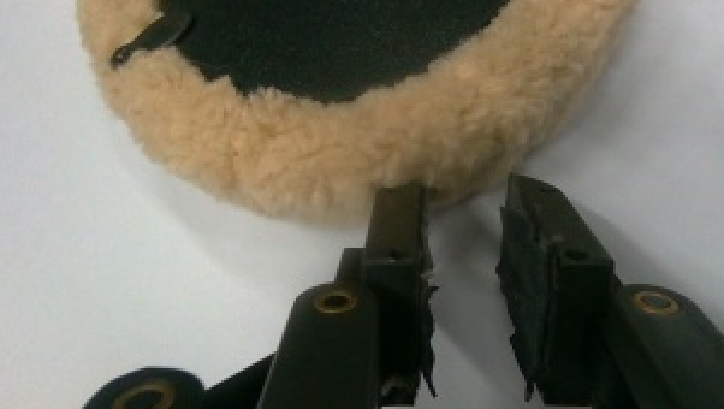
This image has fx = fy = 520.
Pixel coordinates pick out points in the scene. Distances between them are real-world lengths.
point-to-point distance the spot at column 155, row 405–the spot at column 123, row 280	8.4 centimeters
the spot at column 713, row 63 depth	11.2 centimeters
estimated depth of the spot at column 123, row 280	13.6 centimeters
